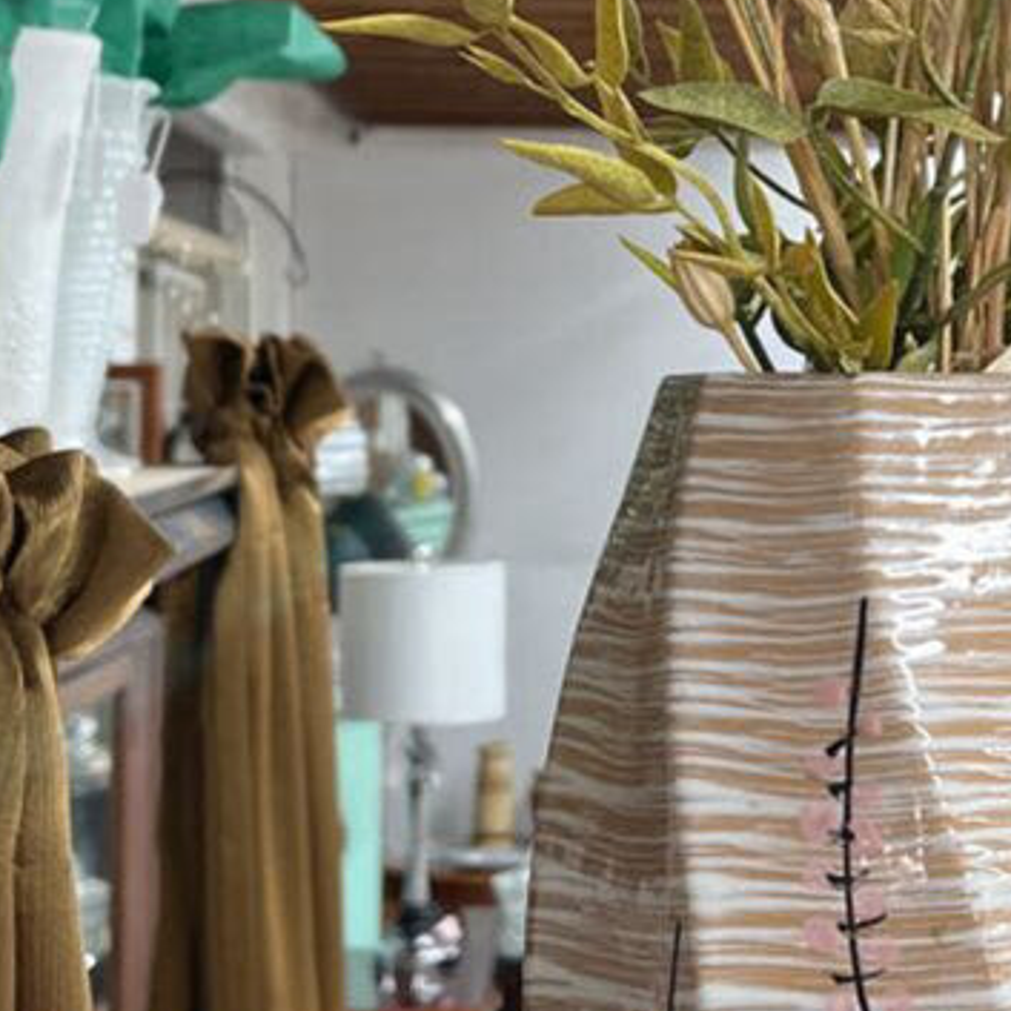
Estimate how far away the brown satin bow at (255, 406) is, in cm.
224.2
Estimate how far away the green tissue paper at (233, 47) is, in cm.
183.8
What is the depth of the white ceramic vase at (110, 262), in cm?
162.9
